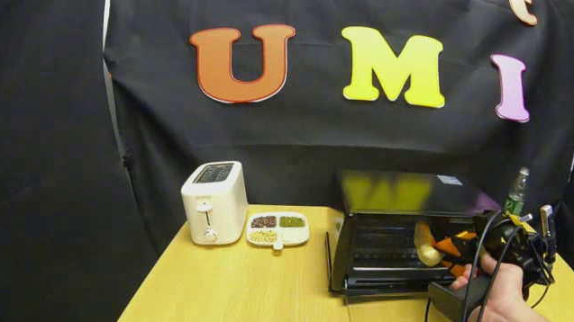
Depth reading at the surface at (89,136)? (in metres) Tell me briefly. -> 0.651 meters.
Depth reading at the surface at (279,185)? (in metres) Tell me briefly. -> 0.867 meters.
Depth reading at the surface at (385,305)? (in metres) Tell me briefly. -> 0.407 meters.
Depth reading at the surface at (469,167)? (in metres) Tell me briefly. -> 0.832 meters.
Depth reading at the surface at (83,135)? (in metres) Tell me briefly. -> 0.629 meters.
